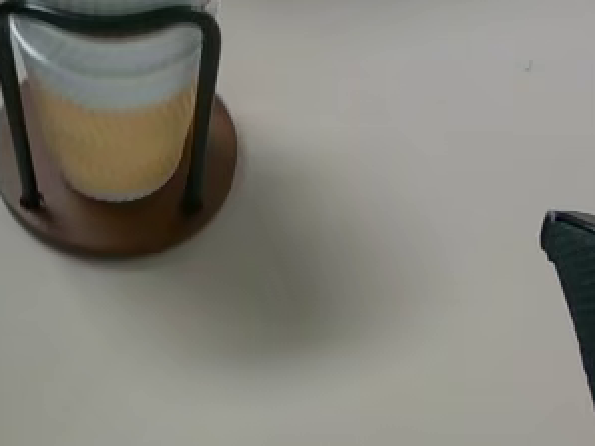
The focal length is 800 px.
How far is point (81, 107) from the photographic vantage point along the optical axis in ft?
0.83

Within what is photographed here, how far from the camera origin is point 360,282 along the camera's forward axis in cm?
32.1

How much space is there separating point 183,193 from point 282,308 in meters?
0.06

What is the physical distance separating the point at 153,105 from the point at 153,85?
13 millimetres

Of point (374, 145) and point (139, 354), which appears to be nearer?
point (139, 354)

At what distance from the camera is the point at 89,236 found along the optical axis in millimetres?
305

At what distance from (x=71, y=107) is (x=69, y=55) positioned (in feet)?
0.10

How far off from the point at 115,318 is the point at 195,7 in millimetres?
128

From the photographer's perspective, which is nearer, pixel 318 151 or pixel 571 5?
pixel 318 151

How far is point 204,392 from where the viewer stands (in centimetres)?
28.8

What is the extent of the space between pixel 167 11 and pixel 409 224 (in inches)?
6.30

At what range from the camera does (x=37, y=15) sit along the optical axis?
0.697ft

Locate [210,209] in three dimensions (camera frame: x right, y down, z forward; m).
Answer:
(-0.036, -0.005, 0.322)

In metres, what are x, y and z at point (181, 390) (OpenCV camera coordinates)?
(-0.042, 0.060, 0.287)

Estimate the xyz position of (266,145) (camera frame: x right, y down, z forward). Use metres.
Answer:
(-0.014, -0.034, 0.346)

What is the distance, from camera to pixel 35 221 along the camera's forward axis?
303 millimetres

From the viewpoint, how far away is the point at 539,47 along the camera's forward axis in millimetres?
410

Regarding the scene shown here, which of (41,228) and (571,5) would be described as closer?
(41,228)

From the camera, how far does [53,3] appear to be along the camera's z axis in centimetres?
21.1

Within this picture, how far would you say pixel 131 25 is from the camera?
0.21 metres

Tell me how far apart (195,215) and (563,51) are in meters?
0.21
